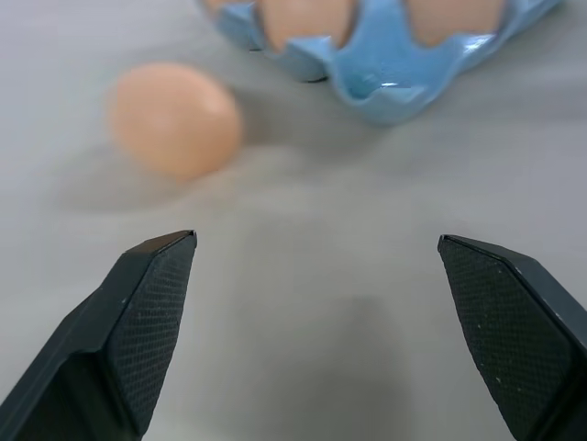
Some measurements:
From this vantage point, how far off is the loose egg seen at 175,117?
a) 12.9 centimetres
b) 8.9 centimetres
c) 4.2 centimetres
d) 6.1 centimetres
a
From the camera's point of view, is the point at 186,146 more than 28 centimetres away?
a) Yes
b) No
b
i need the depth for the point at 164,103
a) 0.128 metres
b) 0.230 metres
a
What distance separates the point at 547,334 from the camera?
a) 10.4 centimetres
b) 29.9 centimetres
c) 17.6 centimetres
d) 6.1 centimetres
d
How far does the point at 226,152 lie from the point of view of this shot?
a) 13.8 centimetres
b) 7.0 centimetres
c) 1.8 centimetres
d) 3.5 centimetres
a
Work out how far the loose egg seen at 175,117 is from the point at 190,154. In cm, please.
1.4 centimetres.
